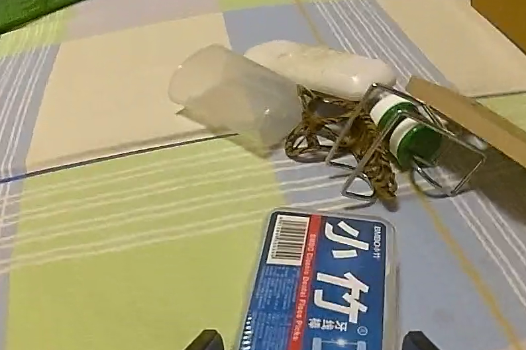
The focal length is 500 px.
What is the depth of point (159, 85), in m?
0.324
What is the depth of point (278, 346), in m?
0.155
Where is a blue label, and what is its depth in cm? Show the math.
Location: (315, 311)
Opposite edges: (252, 292), (383, 307)
Span in the image = √((383 − 252)² + (307 − 292)²) = 132 px
Actual span ≈ 4.5 cm
Depth = focal length × actual span ÷ span in the image = 500 × 4.5 ÷ 132 = 17.0 cm
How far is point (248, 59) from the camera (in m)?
0.298
